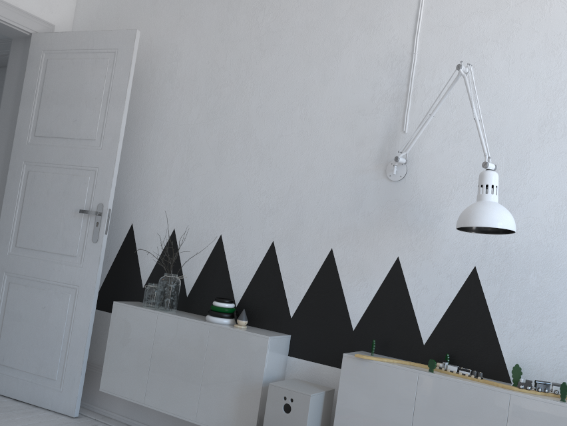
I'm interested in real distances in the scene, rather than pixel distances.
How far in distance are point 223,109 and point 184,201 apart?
516 mm

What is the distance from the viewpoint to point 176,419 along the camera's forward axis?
2907 millimetres

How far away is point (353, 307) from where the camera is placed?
2511mm

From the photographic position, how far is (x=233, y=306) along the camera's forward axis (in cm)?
276

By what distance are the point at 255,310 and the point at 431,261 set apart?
88 cm

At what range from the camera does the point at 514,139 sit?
2.25 metres

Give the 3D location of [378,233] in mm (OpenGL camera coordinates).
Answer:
(407, -88, -2497)

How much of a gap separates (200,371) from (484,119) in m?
1.64

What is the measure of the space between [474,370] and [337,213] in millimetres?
873

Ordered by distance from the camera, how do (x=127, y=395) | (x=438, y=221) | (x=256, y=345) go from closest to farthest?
(x=438, y=221) < (x=256, y=345) < (x=127, y=395)

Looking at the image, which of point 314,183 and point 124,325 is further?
point 124,325

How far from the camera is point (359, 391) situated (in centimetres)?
225

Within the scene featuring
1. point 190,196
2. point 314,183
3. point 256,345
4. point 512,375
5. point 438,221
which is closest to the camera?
point 512,375

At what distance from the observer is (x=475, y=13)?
2.41m

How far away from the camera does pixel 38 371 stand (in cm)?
319

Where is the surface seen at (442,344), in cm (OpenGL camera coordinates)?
(62, -51, -229)

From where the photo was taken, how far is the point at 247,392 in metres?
2.53

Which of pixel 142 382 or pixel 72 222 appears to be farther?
pixel 72 222

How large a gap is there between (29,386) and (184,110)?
170 centimetres

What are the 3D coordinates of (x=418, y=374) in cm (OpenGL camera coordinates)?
(50, -59, -214)

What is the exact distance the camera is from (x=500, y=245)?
2221 millimetres

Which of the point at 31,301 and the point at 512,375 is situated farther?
the point at 31,301

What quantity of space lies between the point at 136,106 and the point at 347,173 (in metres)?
1.44
